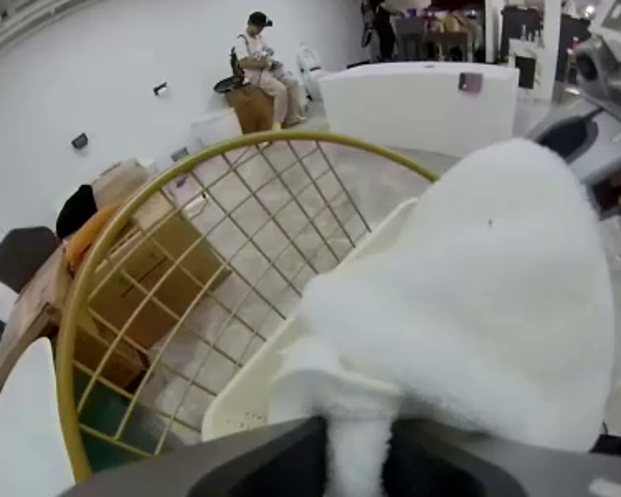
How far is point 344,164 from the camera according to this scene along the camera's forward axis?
1830mm

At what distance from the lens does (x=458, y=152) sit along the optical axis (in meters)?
1.574

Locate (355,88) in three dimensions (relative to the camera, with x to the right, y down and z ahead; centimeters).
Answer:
(31.4, -124.0, 177.5)

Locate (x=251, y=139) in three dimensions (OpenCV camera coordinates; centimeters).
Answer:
(-6.7, -12.3, 27.7)

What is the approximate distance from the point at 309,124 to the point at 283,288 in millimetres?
2458

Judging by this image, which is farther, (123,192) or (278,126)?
(278,126)

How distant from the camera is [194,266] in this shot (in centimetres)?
108.2

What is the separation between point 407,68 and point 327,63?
115.34 inches

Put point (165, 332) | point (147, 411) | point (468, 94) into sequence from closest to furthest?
point (147, 411) < point (165, 332) < point (468, 94)

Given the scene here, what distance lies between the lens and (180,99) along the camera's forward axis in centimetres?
278.3

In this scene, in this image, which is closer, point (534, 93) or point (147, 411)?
point (147, 411)

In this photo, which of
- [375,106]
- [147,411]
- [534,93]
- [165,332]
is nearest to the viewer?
[147,411]

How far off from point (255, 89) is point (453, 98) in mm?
2307

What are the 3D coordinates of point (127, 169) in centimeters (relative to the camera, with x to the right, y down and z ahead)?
(-95.1, -44.0, 117.7)

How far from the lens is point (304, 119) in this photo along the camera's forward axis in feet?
10.397

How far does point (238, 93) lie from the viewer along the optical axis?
298.8cm

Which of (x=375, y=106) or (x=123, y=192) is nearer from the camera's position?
(x=123, y=192)

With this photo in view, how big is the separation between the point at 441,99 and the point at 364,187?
81.6 centimetres

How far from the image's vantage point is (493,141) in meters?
1.360

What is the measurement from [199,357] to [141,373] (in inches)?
11.09

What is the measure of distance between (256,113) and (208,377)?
3102 millimetres

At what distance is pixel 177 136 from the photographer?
2903 millimetres

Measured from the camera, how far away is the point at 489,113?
4.186ft
